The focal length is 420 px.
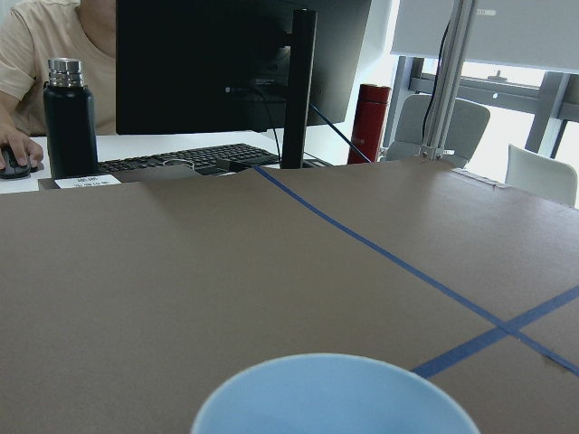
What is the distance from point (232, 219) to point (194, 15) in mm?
332

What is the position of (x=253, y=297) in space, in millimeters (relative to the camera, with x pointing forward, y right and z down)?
(323, -28, 64)

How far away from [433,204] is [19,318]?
493mm

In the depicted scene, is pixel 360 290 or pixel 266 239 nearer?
pixel 360 290

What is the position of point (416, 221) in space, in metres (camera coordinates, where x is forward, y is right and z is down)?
(0.510, 0.155, 0.008)

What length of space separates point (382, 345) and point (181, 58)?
50.8 centimetres

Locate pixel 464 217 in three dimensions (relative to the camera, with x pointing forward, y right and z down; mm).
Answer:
(546, 229, 3)

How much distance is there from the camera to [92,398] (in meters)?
0.220

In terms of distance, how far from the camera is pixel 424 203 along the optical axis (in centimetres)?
57.9

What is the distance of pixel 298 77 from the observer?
0.679 meters

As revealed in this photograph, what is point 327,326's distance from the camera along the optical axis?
0.299m

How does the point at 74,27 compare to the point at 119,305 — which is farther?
the point at 74,27

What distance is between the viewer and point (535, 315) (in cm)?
34.3

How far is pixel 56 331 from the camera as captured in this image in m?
0.265

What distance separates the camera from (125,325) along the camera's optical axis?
27.8cm

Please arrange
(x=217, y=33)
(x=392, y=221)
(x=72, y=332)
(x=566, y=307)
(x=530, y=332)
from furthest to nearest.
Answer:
(x=217, y=33) > (x=392, y=221) > (x=566, y=307) > (x=530, y=332) > (x=72, y=332)

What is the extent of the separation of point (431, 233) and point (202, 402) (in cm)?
34.2

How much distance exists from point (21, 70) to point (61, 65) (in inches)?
22.22

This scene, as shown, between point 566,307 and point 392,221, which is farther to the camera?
point 392,221

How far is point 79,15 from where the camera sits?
106.3 centimetres

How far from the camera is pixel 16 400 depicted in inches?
8.40

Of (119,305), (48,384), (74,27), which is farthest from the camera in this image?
(74,27)

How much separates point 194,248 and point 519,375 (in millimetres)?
275
